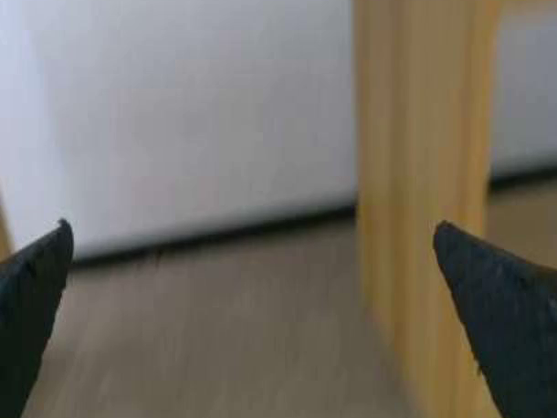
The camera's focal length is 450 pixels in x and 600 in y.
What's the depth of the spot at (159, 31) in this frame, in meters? 0.914 m
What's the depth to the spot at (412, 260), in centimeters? 57.9 cm
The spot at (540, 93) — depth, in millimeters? 1011 mm
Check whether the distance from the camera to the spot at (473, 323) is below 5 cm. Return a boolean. False
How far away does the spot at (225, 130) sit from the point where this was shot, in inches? 38.5 in
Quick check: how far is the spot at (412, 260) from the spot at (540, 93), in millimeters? 617 mm
